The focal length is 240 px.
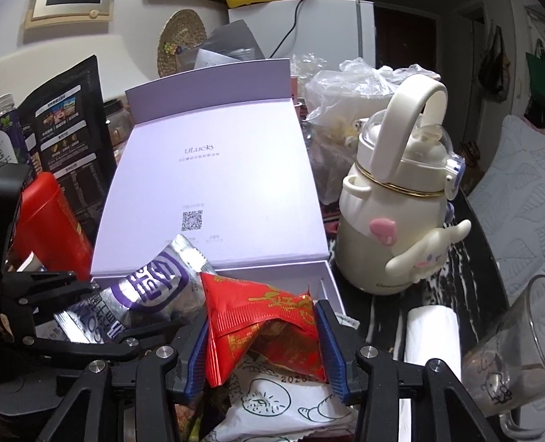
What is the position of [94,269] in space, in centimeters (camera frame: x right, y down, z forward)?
(-17.3, 4.3, 18.3)

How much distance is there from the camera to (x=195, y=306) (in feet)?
0.500

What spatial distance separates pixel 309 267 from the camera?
0.186m

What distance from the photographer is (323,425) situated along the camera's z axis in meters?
0.068

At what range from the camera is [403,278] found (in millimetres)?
164

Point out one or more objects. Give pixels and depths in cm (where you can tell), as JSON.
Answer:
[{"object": "clear glass mug", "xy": [533, 350]}, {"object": "loop handle", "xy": [389, 135], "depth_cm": 12.7}]

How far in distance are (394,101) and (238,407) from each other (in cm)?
18.1

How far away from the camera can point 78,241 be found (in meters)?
0.230

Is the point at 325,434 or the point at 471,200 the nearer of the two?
the point at 325,434

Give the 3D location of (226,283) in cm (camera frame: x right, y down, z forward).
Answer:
(-2.1, 2.8, 10.5)

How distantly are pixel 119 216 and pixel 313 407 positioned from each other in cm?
23.4

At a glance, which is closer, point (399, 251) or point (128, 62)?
point (399, 251)

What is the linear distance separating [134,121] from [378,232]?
33.3 centimetres

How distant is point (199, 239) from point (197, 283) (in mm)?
48

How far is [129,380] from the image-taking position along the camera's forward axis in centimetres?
5.8

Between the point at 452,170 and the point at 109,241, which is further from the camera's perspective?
the point at 109,241

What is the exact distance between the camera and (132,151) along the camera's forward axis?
254 mm

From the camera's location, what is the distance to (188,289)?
0.150 metres
